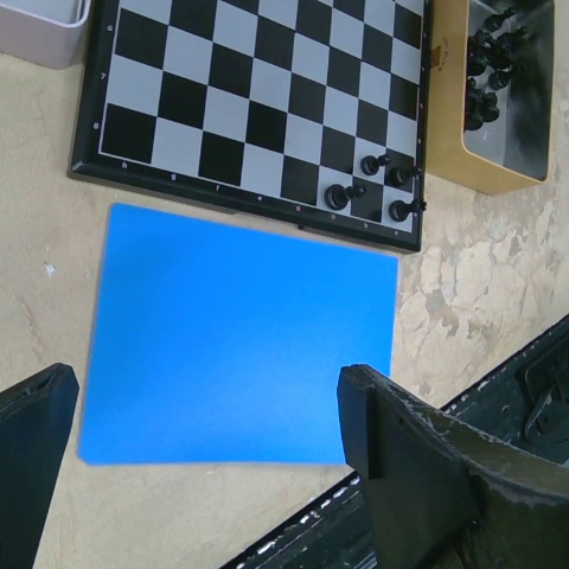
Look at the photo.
closer to the fingers: the board @ (248,94) or the blue sheet @ (241,311)
Answer:
the blue sheet
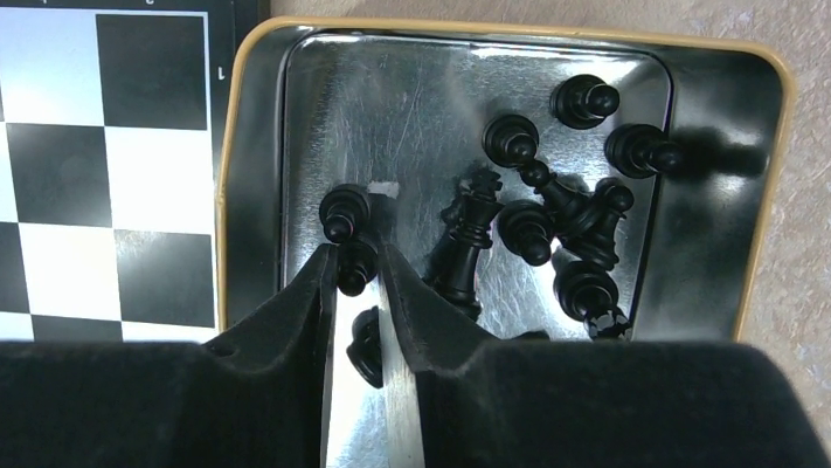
closer to the fingers: the board @ (44,64) or the metal tin @ (368,95)
Answer:
the metal tin
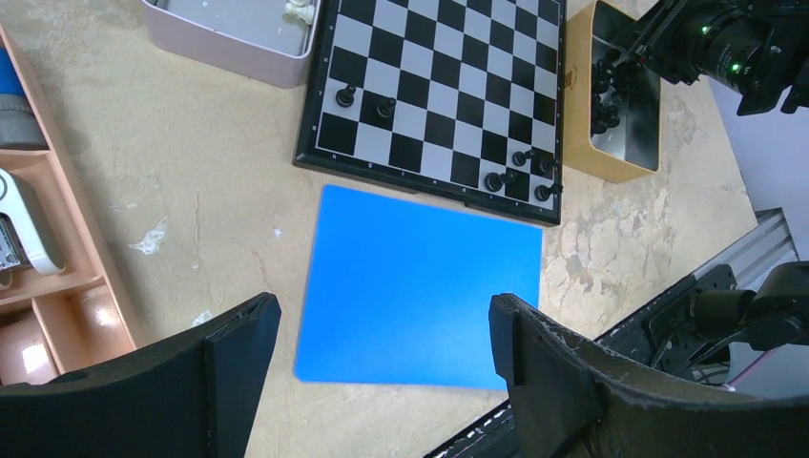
closer to the fingers: the board @ (453,56) or the blue sheet @ (414,261)
Answer:
the blue sheet
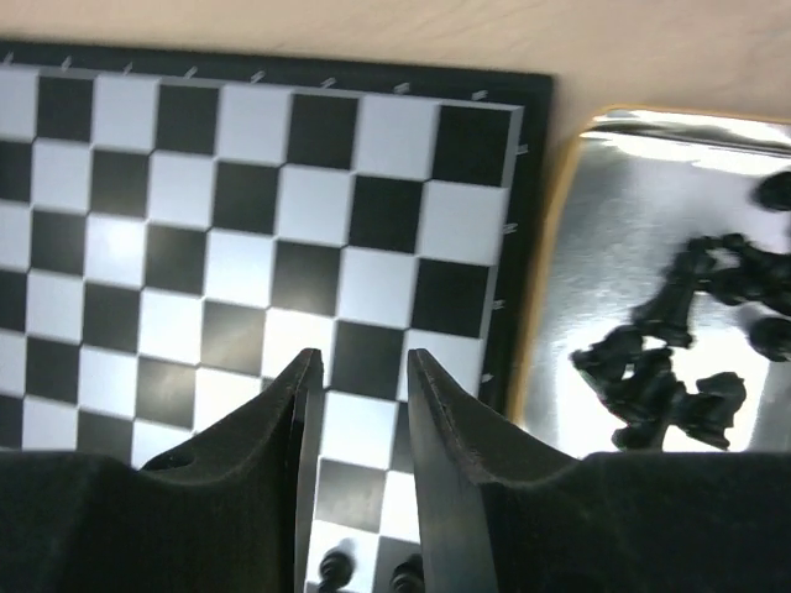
closer to the fingers: the board @ (234,210) or the metal tin @ (666,167)
Answer:
the board
